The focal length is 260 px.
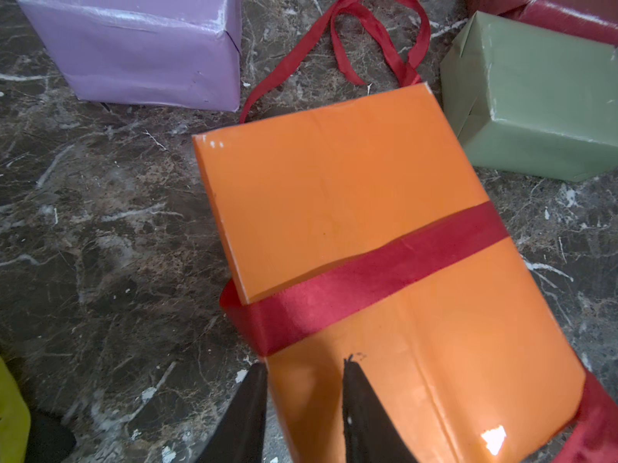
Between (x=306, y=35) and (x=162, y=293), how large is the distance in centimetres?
29.6

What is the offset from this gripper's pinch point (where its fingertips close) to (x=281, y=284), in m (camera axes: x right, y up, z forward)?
(-0.009, 0.030, 0.011)

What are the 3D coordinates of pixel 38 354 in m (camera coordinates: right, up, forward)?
(-0.184, -0.078, 0.172)

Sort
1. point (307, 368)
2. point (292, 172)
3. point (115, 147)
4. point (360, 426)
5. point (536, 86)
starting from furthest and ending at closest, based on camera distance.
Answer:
1. point (536, 86)
2. point (115, 147)
3. point (292, 172)
4. point (307, 368)
5. point (360, 426)

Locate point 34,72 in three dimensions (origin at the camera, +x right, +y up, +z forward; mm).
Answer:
(-244, 132, 224)

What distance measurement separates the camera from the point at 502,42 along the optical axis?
25.9 cm

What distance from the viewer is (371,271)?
11.5cm

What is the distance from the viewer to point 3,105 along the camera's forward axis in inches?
8.32

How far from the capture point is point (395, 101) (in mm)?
146

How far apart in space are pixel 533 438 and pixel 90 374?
9.94 inches

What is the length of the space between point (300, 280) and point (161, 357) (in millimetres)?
145

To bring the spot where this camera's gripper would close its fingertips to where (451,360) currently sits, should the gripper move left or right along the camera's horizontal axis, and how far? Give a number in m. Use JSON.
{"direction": "right", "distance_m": 0.063}

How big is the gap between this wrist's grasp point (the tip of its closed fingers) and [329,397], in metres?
0.01

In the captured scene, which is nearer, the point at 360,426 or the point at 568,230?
the point at 360,426

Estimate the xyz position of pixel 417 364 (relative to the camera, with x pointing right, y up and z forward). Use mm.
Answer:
(45, -52, 108)

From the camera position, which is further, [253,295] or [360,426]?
[253,295]

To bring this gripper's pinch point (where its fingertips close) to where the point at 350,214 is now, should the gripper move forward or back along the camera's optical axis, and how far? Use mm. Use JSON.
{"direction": "forward", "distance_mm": 26}

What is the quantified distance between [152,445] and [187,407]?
0.03 metres

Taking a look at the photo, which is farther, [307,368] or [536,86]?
[536,86]

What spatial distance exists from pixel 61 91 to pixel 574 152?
1.594ft

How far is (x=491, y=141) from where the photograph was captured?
0.829ft

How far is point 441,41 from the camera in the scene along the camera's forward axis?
342 millimetres

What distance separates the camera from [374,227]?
4.80 inches

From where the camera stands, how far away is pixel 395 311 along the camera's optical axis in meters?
0.11

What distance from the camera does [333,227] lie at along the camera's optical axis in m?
0.12

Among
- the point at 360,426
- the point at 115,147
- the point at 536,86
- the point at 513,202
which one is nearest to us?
the point at 360,426

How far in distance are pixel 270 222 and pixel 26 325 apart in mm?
199
